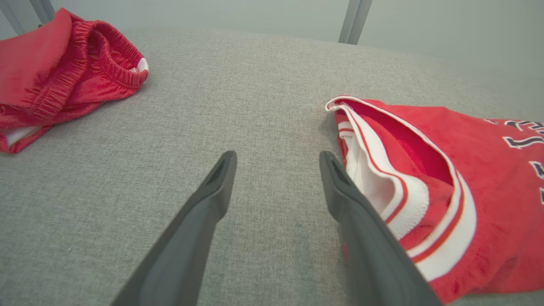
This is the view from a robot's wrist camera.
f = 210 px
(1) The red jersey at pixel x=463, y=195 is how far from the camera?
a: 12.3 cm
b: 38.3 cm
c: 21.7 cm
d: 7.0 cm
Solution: a
